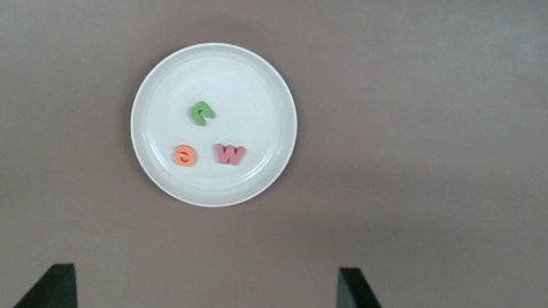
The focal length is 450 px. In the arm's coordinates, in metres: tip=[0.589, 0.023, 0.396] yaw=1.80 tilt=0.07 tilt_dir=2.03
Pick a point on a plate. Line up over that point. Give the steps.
Plate: at (212, 124)
Going straight down, the gripper lands at: (207, 131)
Error right in the image ~ 0.007 m
Error up in the image ~ 0.009 m
Image right, in the arm's axes = (cos(yaw), sin(yaw)) = (cos(1.80), sin(1.80)) = (-0.227, 0.974)
Image up, in the arm's axes = (-sin(yaw), cos(yaw)) = (-0.974, -0.227)
Move = error right * image right + error up * image up = 0.007 * (-0.227, 0.974) + 0.009 * (-0.974, -0.227) = (-0.010, 0.005) m
Goal = tip + move = (0.589, 0.023) + (-0.010, 0.005) = (0.579, 0.028) m
Length of the move = sqrt((-0.010)**2 + 0.005**2) = 0.011 m
Lined up before the move (within 0.02 m)? 0.011 < 0.02, so yes
